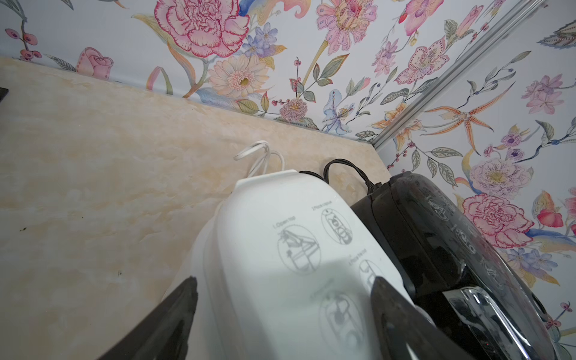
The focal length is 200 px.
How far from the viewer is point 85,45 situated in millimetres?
345

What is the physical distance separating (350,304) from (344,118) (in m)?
0.699

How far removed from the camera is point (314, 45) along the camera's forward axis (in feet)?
1.556

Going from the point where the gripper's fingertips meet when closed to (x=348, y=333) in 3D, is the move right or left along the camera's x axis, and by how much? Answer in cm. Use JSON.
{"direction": "right", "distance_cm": 2.5}

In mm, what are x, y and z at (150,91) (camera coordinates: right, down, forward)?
(-275, -161, 412)

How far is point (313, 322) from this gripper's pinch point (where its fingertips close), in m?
0.022

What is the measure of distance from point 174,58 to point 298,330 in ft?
1.595

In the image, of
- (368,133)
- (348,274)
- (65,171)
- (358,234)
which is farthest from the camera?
(368,133)

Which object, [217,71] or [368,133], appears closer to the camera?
[217,71]

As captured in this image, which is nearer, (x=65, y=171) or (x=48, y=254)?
(x=48, y=254)

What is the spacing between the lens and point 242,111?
0.561 meters

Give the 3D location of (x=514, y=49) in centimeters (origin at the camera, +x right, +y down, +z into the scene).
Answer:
(66.0, -33.8, 57.8)

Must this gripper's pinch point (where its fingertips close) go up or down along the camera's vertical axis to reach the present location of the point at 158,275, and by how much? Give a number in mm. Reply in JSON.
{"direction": "down", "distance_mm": 68}

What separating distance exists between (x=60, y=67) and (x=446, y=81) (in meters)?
1.022

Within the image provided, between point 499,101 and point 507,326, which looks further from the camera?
point 499,101

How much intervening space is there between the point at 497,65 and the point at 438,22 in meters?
0.258

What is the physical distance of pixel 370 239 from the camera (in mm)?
120

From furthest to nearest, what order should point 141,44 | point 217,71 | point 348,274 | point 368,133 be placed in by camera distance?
point 368,133 → point 217,71 → point 141,44 → point 348,274

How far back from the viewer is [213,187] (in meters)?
0.362

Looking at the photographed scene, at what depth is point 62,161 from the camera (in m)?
0.270

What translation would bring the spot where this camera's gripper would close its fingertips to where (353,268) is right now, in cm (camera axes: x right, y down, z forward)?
(3.4, -0.8, 0.4)

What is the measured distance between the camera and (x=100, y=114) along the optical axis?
33.3 centimetres

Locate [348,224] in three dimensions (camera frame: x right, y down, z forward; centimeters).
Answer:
(3.7, 2.7, 11.9)

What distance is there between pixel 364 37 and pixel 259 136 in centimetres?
34.5

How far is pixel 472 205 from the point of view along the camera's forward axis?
0.639 m

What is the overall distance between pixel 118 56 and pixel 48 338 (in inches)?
15.89

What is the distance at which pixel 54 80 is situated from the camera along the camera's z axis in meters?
0.325
